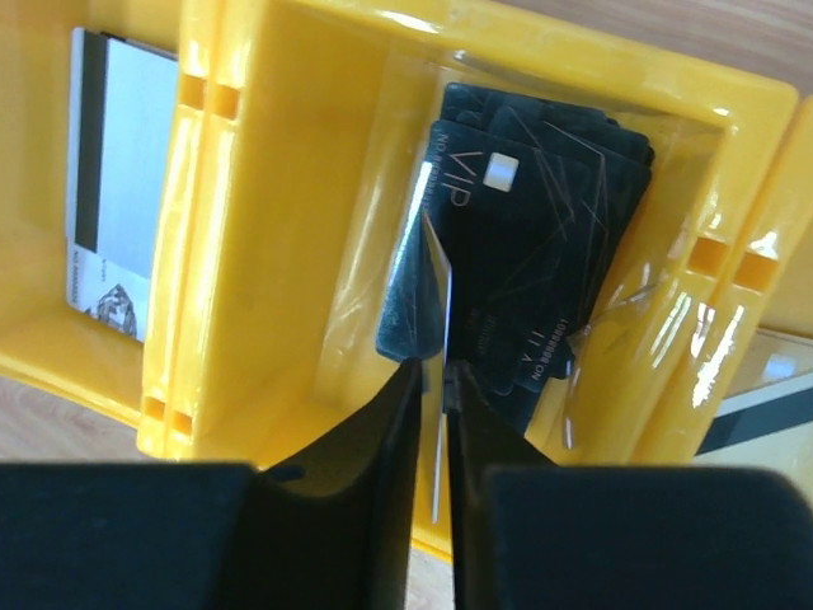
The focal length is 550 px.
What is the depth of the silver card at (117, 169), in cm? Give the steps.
Real span ≈ 11.6 cm
Edge pixels: (109, 325), (125, 40)
Span in the image = √((125 − 109)² + (325 − 40)²) = 285 px
Distance = focal length × real span ÷ span in the image = 550 × 11.6 ÷ 285 = 22.4 cm
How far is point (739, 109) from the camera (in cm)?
10.3
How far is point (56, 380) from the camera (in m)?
0.208
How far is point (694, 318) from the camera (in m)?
0.115
